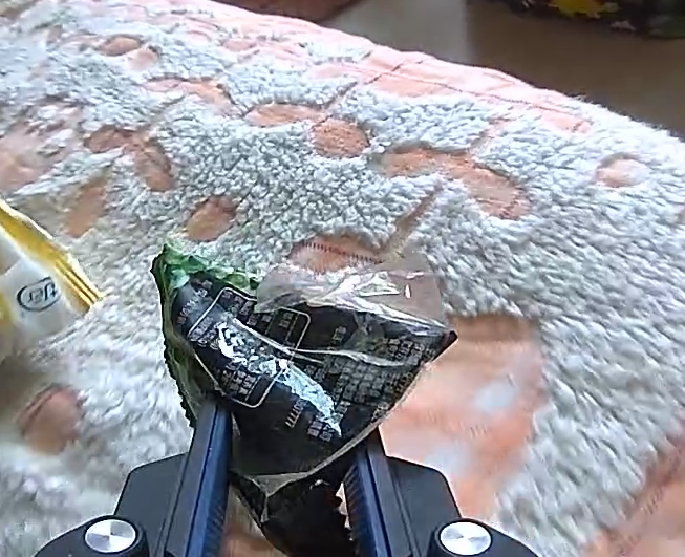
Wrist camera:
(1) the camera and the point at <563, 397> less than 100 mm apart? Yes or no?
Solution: no
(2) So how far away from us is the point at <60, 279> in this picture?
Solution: 18.1 cm
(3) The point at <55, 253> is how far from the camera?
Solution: 18.7 cm
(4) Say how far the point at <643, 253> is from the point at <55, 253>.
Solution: 17.1 cm
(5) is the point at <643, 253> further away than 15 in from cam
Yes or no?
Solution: no
